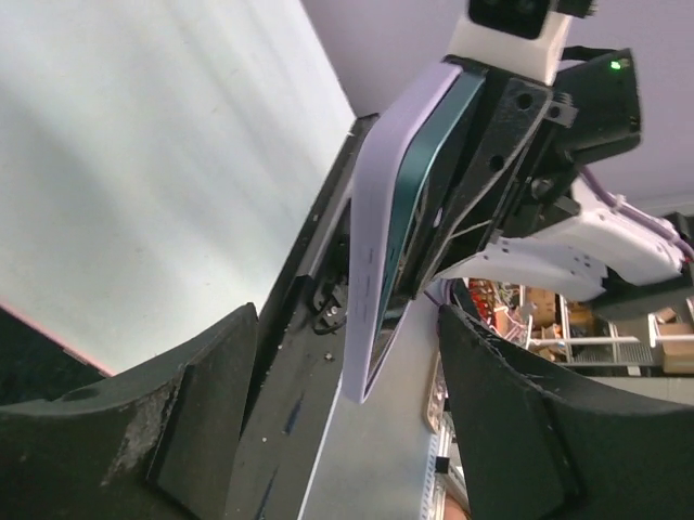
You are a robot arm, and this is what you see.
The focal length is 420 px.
**Question:** Estimate how far from the lens the spot at [245, 211] is.
**Answer:** About 0.422 meters.

**Question:** Can you tell me whether the spot at [315, 364] or the spot at [194, 306] is closer to the camera?
**Answer:** The spot at [194, 306].

**Question:** Compare the spot at [116, 392] with the spot at [73, 204]: which one is closer to the camera?
**Answer:** The spot at [116, 392].

**Question:** At what distance from the camera does the spot at [59, 42] appear?
**Answer:** About 0.280 meters.

**Question:** does the camera sit more than 0.44 meters from the spot at [165, 225]
(Y/N)
**Answer:** N.

**Question:** Judging from the image, how far is the spot at [116, 392] from the spot at [165, 225]?
**Answer:** About 0.289 meters.

